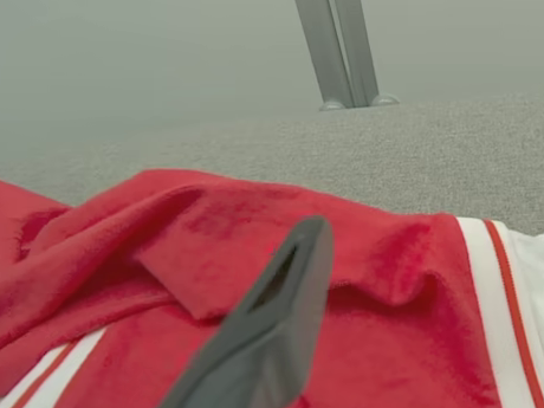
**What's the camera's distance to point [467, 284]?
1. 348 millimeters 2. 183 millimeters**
2

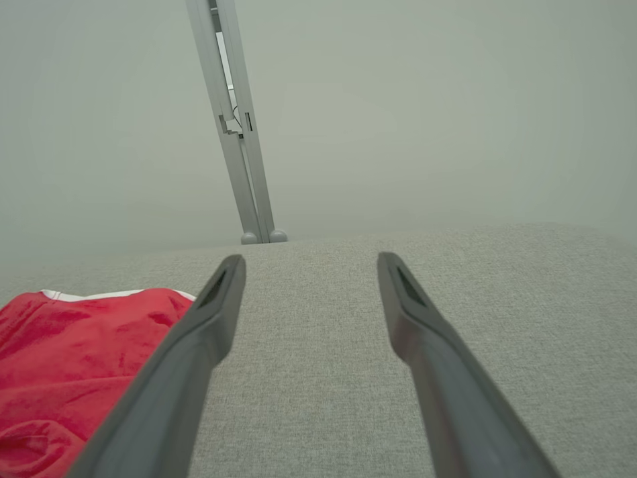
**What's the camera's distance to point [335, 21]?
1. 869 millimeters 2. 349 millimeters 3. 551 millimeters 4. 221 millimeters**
3

